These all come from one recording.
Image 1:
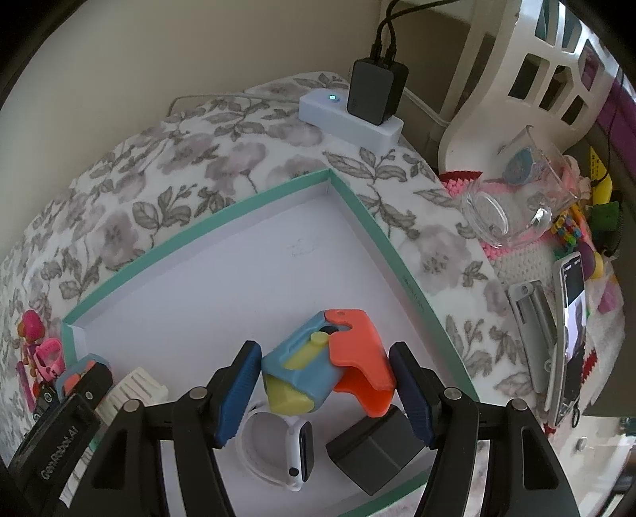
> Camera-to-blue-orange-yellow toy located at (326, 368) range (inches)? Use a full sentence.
The distance between the lens and the blue-orange-yellow toy located at (326, 368) is 4.0 inches.
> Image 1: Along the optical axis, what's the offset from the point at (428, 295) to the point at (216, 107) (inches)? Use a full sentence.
From the viewpoint, the point at (216, 107) is farther than the point at (428, 295) by approximately 3.3 inches.
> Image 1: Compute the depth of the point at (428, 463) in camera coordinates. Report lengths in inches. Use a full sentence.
From the lens, the point at (428, 463) is about 5.1 inches away.
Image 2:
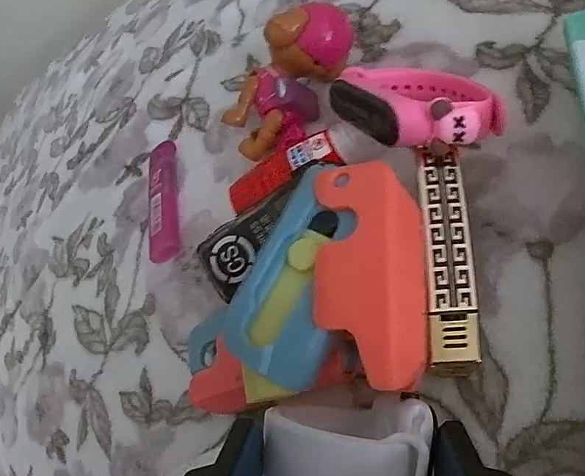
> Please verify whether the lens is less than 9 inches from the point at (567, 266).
Yep.
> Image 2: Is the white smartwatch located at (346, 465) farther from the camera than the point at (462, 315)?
Nope.
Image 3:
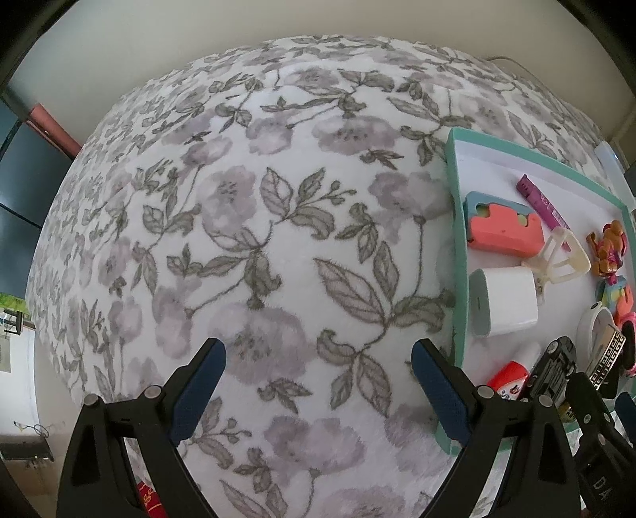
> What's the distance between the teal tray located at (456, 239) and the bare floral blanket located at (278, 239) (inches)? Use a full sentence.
Going straight from the teal tray located at (456, 239) to the bare floral blanket located at (278, 239) covers 5.1 inches.
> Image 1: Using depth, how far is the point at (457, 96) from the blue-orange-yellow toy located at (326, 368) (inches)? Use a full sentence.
The real-world distance between the point at (457, 96) and the blue-orange-yellow toy located at (326, 368) is approximately 13.4 inches.
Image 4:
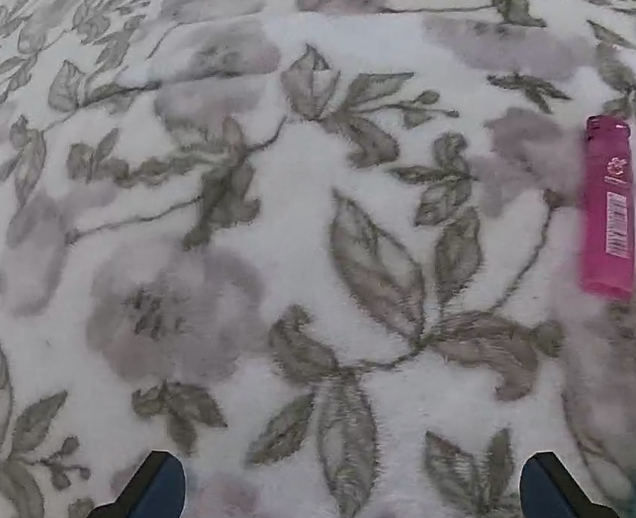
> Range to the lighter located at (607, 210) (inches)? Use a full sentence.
The distance between the lens and the lighter located at (607, 210) is 5.8 inches.
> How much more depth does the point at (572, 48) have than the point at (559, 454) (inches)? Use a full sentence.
The front-to-back separation from the point at (559, 454) back to the point at (572, 48) is 2.2 inches.
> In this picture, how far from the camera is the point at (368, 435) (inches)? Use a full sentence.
The point at (368, 435) lies at roughly 5.4 inches from the camera.
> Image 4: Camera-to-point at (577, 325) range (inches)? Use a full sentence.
The estimated depth of the point at (577, 325) from the camera is 5.6 inches.
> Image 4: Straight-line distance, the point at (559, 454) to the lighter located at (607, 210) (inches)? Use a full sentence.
Taking depth into account, the point at (559, 454) and the lighter located at (607, 210) are 3.5 inches apart.
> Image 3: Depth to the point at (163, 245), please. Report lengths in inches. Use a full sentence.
Looking through the camera, the point at (163, 245) is about 7.9 inches away.
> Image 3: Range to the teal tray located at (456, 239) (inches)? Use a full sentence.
The teal tray located at (456, 239) appears at a camera distance of 5.7 inches.
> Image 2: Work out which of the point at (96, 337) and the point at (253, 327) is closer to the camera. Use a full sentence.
In the depth comparison of the point at (96, 337) and the point at (253, 327), the closer one is the point at (253, 327).
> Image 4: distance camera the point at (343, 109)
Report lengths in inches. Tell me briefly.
The point at (343, 109) is at a depth of 7.5 inches.
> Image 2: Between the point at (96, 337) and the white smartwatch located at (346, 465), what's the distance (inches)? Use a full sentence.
The straight-line distance between the point at (96, 337) and the white smartwatch located at (346, 465) is 8.3 inches.
